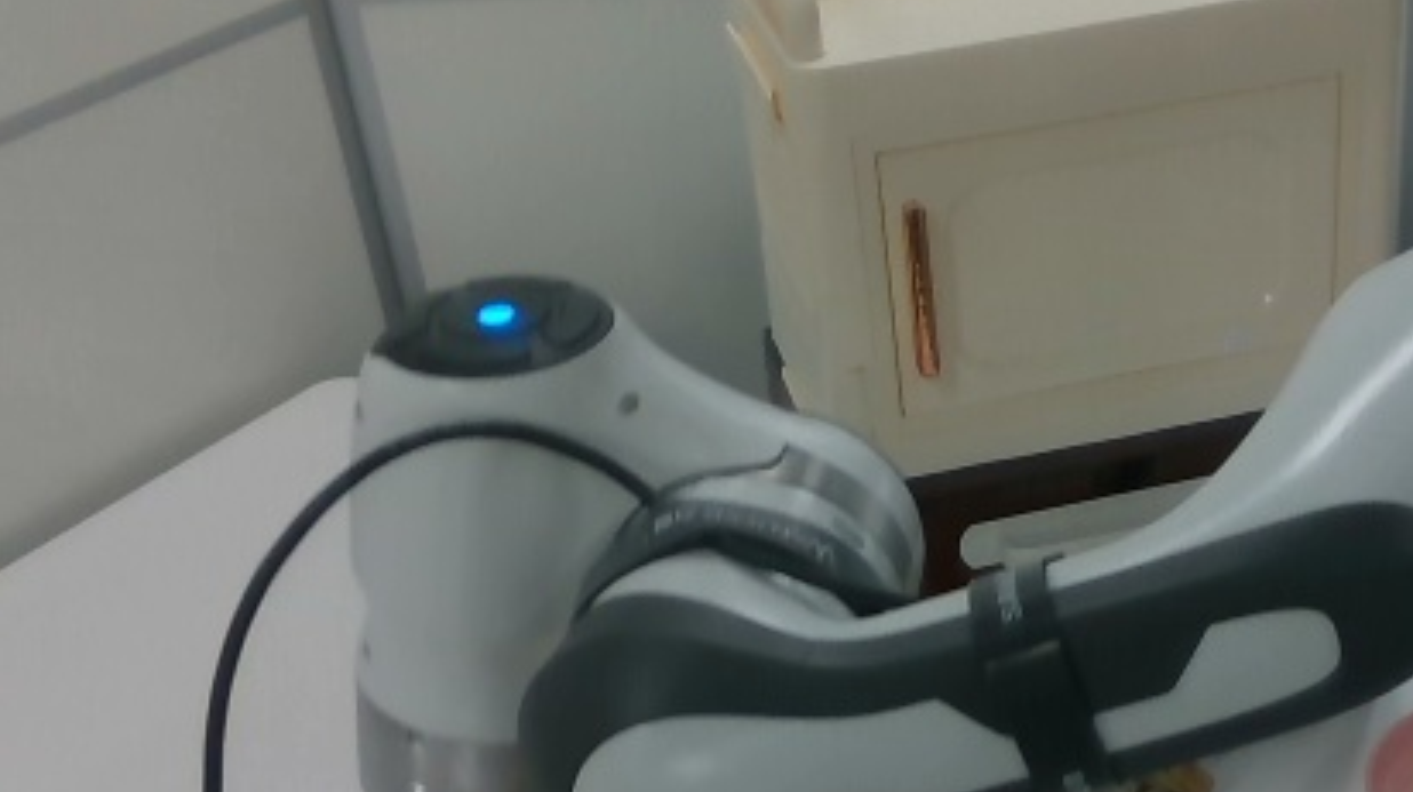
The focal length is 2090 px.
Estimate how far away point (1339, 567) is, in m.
0.522
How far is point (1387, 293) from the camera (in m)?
0.564
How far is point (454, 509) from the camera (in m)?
0.605
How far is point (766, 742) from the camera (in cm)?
54.1
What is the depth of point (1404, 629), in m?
0.534
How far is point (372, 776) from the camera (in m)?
0.685
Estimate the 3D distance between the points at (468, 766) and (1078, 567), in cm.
22.8
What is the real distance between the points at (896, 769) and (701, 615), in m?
0.067
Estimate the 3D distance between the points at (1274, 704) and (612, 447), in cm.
20.9
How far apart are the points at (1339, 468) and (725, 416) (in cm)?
19.0
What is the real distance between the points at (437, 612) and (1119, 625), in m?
0.218
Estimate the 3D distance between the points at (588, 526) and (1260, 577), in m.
0.211
